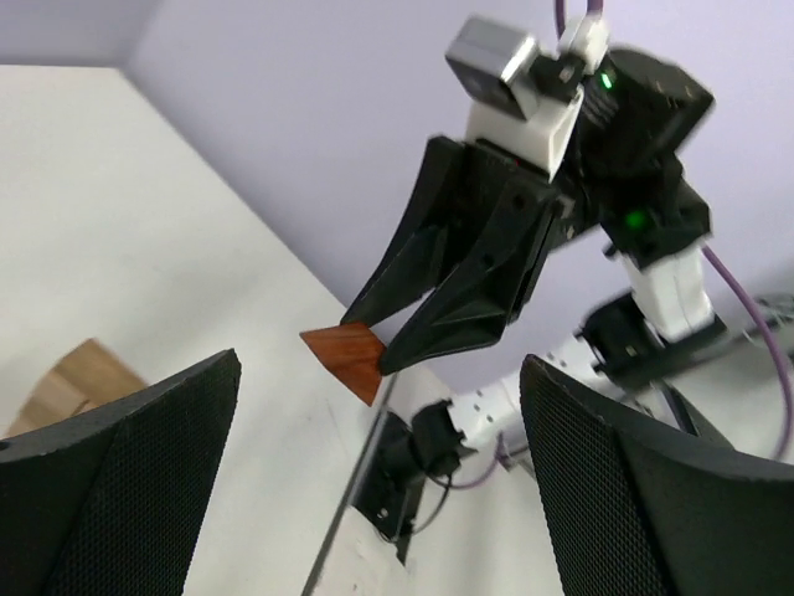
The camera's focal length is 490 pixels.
Input: how much further does the gripper need to advance to be level with the held block at (350,355)
(in centimeters) Format: JSON
Output: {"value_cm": 5.8}
Input: Should the hand be moved left or right to match up with the held block at (350,355)? Format: JSON
Output: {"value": "left"}
